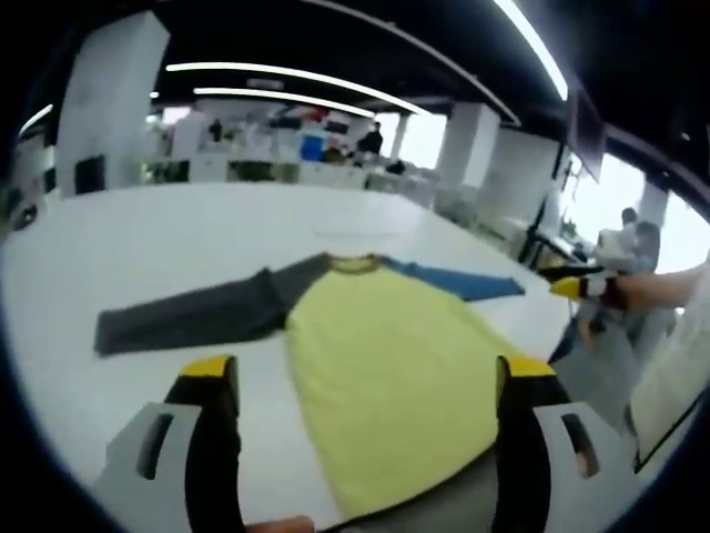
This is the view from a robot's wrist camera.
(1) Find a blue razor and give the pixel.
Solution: Not visible.
(2) Between the white table at 166,239 and point 330,116, what's the distance, in meters? Leave out the unit.
Solution: 7.35
